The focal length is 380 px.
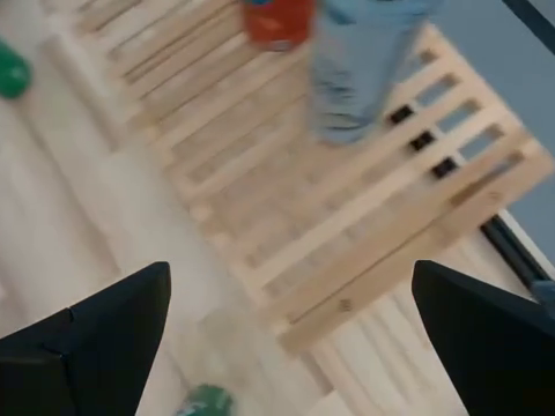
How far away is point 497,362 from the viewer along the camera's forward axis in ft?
0.249

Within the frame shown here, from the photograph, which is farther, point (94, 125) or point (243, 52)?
point (94, 125)

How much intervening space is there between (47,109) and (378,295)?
0.486 meters

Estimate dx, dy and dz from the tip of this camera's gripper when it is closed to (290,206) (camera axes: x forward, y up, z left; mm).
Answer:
(184, 21, -4)

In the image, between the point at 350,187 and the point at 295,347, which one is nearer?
the point at 295,347

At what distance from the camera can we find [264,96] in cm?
31.4

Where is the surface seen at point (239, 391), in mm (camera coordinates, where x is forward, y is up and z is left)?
(429, -211, 44)

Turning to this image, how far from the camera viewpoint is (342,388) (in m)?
0.428

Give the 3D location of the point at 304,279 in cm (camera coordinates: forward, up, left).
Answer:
(28.4, -5.4, -2.0)

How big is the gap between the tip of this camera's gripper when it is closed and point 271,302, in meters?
0.180

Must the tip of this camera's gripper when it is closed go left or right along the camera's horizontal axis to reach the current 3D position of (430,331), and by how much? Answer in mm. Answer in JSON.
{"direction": "right", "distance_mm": 34}

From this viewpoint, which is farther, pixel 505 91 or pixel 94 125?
pixel 505 91

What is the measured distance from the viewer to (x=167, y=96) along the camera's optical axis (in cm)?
31.4

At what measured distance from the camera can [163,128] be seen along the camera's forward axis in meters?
0.311

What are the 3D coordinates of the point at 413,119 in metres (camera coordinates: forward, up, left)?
(0.305, 0.071, -0.108)

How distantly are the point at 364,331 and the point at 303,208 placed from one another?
0.220 m

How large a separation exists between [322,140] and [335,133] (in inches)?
0.96

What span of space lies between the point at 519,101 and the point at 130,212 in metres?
1.358

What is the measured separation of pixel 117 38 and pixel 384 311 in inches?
15.58

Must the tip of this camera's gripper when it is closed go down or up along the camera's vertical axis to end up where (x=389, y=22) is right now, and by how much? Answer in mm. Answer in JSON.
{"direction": "up", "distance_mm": 98}

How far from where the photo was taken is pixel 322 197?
29.3 centimetres

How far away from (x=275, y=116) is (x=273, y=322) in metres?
0.164

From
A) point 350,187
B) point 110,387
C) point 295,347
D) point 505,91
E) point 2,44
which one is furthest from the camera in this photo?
point 505,91

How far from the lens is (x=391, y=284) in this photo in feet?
0.933

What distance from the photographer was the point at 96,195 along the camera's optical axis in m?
0.474

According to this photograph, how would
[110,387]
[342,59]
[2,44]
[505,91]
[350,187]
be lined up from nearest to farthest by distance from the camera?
1. [110,387]
2. [342,59]
3. [350,187]
4. [2,44]
5. [505,91]

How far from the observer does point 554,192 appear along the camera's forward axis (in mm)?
1251
